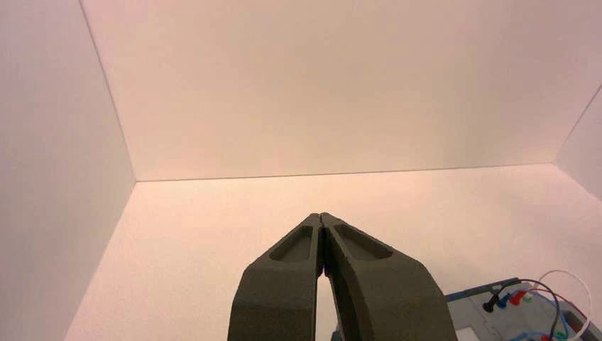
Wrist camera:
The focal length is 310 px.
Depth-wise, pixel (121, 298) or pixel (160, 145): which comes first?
pixel (121, 298)
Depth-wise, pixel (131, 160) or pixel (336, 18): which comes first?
pixel (336, 18)
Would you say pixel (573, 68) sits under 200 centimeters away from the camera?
yep
